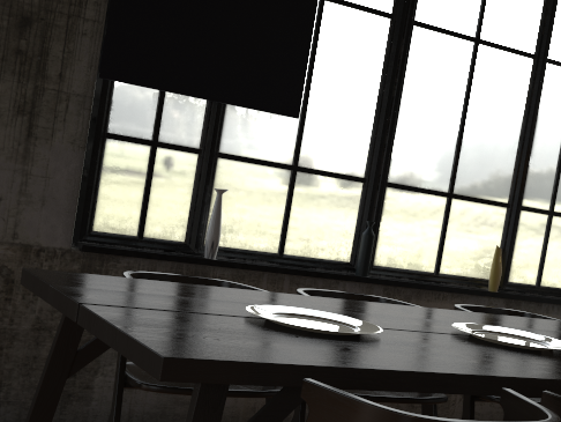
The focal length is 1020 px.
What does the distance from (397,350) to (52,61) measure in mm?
2745

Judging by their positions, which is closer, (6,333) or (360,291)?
(6,333)

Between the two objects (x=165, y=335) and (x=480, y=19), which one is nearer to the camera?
(x=165, y=335)

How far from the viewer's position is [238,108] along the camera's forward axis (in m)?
6.03

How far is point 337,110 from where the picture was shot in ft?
20.8

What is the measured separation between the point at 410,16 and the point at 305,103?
91 cm

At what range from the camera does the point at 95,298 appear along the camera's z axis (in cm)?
368

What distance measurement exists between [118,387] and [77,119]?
1717mm

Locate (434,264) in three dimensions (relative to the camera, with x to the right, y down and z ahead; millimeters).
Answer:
(1031, 355, 6784)

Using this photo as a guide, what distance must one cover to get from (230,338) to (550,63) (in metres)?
4.50

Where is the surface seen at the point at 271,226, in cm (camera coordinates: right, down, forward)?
(-5, 9, 621)

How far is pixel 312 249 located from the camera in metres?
6.35

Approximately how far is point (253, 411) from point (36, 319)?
4.72ft

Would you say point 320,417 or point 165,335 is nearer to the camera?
point 320,417

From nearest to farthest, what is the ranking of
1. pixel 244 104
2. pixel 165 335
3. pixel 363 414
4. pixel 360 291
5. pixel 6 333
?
pixel 363 414
pixel 165 335
pixel 6 333
pixel 244 104
pixel 360 291

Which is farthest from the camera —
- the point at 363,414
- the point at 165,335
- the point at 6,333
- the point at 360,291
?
the point at 360,291

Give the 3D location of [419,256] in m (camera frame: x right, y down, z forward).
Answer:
(0.92, 0.30, 6.72)

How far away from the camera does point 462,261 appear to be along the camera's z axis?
6.89 metres

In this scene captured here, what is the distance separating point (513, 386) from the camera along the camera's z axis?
3389 millimetres

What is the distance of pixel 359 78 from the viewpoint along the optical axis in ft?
20.9

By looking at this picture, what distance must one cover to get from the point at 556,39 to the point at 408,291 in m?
2.09

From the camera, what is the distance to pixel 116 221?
5.77 meters

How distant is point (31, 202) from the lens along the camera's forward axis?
5453mm
